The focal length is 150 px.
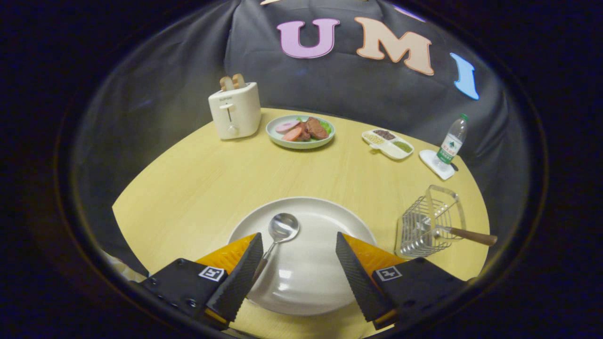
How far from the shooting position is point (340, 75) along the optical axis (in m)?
0.51

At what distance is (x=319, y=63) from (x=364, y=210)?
2.215 ft

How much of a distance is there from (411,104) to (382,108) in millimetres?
142

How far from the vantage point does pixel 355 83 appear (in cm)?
51.4

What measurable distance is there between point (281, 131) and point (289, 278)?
0.45 metres

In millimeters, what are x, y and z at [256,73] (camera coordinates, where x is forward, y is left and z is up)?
(608, 248, 615)

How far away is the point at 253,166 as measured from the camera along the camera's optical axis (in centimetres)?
35.6

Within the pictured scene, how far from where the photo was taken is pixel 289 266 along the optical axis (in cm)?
18.0

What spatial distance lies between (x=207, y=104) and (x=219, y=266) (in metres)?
0.93

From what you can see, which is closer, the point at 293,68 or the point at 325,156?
the point at 325,156

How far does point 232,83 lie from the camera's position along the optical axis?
0.37 m

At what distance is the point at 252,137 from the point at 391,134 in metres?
0.49

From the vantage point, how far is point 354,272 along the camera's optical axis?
0.269 ft

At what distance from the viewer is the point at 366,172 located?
0.35m

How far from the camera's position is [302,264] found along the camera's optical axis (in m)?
0.18

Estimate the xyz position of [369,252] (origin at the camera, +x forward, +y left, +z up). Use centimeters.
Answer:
(10.0, -5.1, -6.9)

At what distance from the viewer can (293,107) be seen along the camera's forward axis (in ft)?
2.35

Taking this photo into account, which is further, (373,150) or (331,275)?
(373,150)

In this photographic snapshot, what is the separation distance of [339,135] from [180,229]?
0.53 m

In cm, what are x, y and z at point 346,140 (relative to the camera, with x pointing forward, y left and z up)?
(46.3, -13.3, 12.9)

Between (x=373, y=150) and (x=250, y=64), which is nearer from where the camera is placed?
(x=373, y=150)

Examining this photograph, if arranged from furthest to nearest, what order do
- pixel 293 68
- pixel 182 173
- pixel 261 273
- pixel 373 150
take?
pixel 293 68 > pixel 373 150 > pixel 182 173 > pixel 261 273

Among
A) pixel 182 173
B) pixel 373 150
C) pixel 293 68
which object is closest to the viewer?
pixel 182 173
